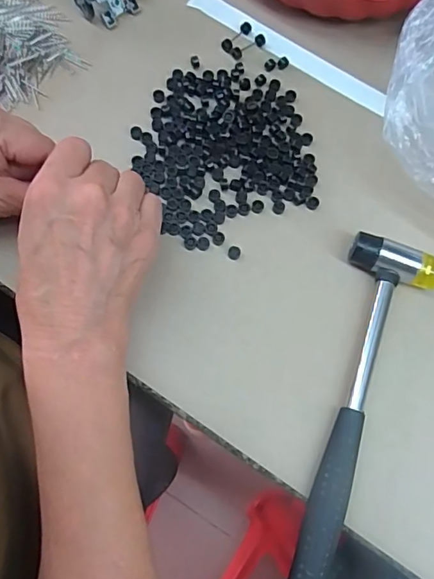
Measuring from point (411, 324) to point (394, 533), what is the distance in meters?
0.138

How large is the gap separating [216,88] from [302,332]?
0.201 metres

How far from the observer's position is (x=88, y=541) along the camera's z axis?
0.264 meters

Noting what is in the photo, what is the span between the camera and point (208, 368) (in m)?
0.338

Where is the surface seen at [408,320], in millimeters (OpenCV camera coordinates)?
(137, 22, 355)

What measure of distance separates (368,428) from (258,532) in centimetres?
59.6

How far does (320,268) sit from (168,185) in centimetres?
12.7

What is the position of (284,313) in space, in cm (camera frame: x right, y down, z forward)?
(4.7, 1.7, 35.1)

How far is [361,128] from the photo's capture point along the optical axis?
398 mm

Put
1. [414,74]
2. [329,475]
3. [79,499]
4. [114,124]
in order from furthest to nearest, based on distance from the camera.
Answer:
1. [114,124]
2. [414,74]
3. [329,475]
4. [79,499]

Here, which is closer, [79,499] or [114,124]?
[79,499]

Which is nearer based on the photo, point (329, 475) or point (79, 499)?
point (79, 499)

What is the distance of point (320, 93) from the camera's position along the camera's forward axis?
0.404 meters

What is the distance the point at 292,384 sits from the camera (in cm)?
33.5

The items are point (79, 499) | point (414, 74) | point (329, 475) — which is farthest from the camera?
point (414, 74)

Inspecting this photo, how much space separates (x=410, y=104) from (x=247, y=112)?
0.118 meters

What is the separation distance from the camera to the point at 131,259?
0.943 feet

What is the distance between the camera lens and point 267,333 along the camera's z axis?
34.6 centimetres

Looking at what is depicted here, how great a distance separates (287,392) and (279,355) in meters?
0.026

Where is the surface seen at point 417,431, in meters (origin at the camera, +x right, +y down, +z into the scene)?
(0.135, 0.096, 0.335)

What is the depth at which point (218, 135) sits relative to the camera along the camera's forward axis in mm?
383

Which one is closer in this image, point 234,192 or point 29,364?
point 29,364

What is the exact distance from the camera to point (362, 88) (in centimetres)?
40.8
